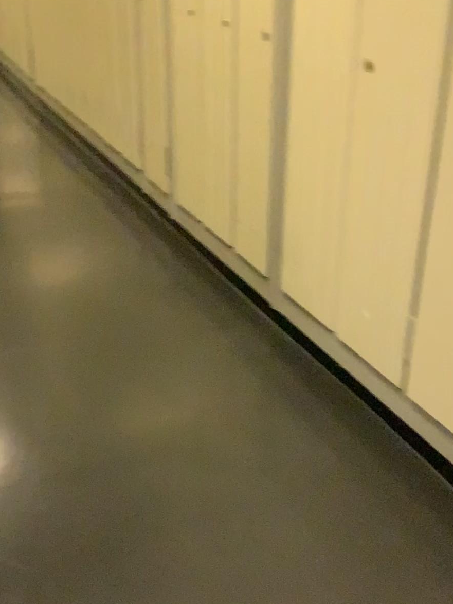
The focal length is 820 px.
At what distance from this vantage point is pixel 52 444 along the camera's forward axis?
2.28m

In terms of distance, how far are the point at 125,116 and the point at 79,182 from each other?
0.59 metres

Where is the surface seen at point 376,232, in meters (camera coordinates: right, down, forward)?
(0.39, -0.18, 2.14)

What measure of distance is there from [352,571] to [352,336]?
0.72 m

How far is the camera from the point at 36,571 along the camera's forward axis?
1817mm

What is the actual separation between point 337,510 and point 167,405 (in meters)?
0.66

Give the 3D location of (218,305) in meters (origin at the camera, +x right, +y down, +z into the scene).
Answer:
(-0.03, 0.01, 3.10)

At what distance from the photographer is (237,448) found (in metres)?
2.27

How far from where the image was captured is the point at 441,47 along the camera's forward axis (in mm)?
1795

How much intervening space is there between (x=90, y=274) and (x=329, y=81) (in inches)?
57.6

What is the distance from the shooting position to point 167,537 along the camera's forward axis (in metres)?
1.93

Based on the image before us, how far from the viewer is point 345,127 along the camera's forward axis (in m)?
2.20

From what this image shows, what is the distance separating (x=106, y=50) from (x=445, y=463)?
9.19 feet

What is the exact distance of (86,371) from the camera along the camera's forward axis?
2644 millimetres

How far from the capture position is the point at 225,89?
2.86m

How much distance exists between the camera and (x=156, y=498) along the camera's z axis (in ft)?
6.78

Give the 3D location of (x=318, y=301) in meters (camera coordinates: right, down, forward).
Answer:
(0.28, 0.00, 2.50)
